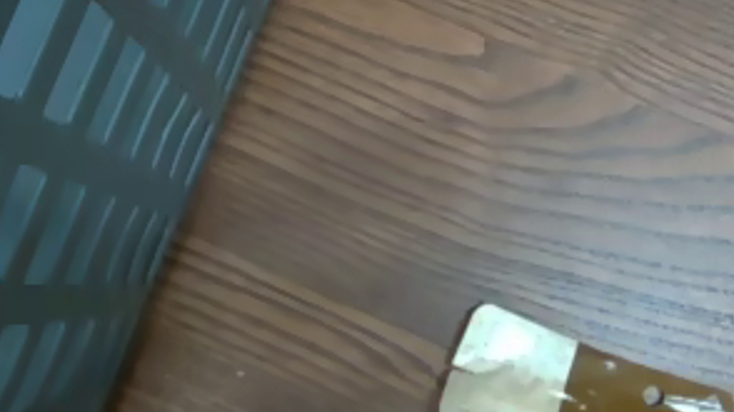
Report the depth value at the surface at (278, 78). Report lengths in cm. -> 34.2 cm.
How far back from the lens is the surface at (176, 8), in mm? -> 235 mm.
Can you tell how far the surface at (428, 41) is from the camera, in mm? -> 338 mm.
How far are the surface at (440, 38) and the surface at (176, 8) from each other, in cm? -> 13.4 cm.
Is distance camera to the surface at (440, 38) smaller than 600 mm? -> Yes.
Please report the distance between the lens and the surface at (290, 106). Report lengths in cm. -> 34.0 cm.
